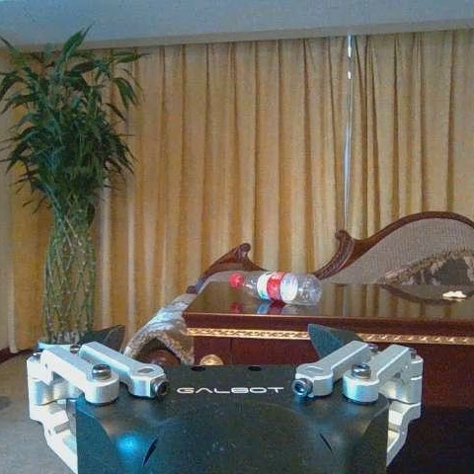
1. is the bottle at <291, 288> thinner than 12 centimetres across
yes
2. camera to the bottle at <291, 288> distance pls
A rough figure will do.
It's 30 inches away.
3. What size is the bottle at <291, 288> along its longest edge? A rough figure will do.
Approximately 8 inches.
